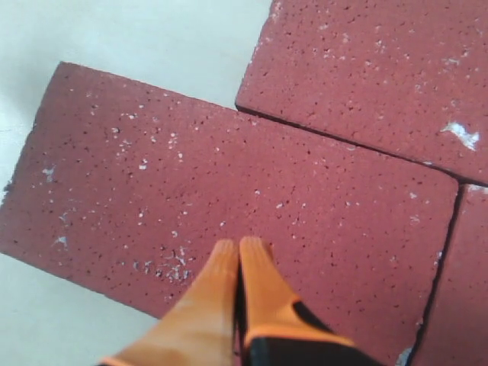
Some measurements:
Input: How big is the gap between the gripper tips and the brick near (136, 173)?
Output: Approx. 11.2 cm.
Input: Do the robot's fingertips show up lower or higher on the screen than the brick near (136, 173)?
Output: Lower.
